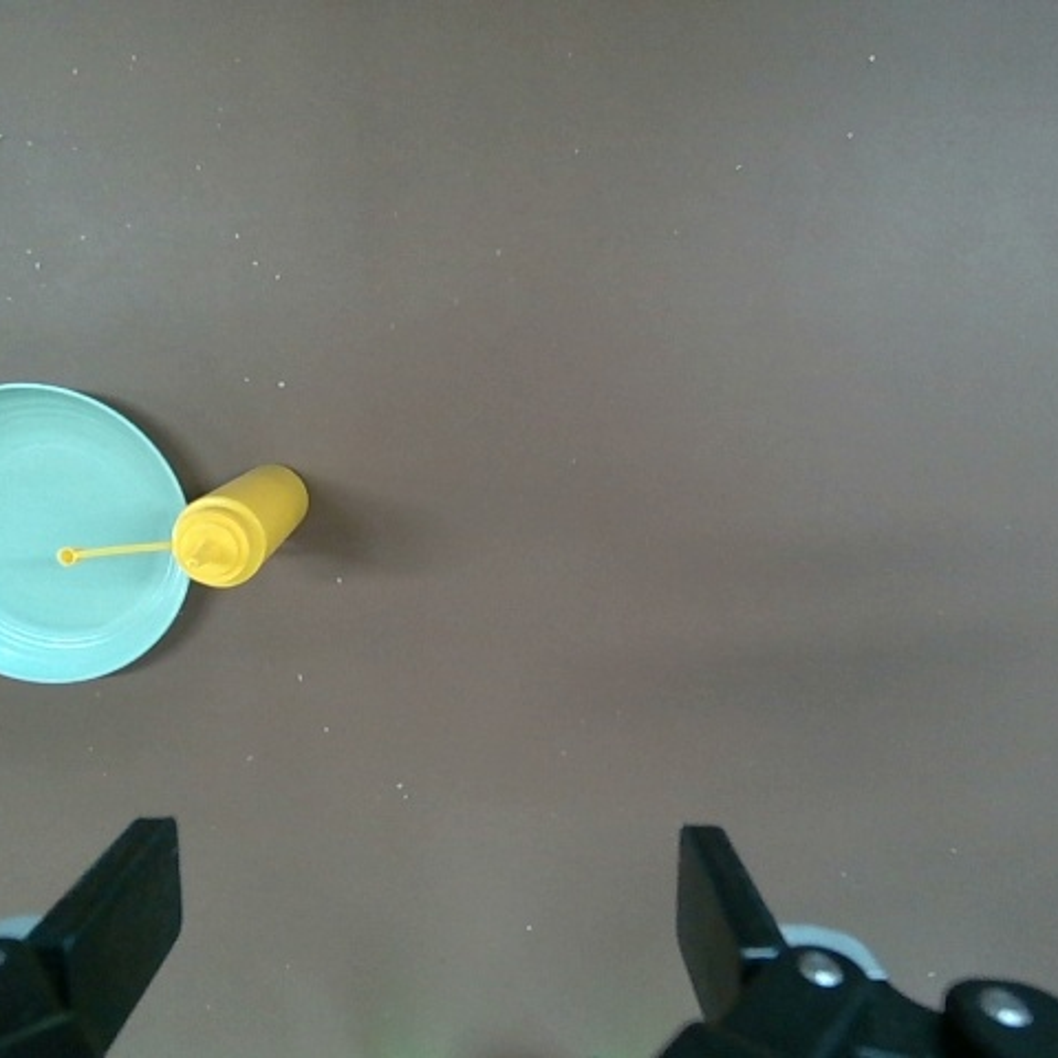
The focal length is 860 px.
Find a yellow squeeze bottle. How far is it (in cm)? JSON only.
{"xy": [230, 530], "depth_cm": 42.1}
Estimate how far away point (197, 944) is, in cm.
63.8
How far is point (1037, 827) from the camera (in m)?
0.634
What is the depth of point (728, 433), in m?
0.569
